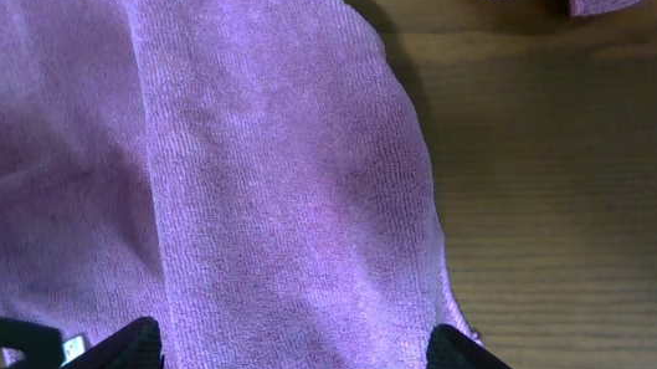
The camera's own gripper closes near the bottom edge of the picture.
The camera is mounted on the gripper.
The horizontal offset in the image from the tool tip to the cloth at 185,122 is 0.050 m to the left.
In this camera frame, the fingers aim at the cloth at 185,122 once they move up.
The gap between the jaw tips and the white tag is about 0.163 m.
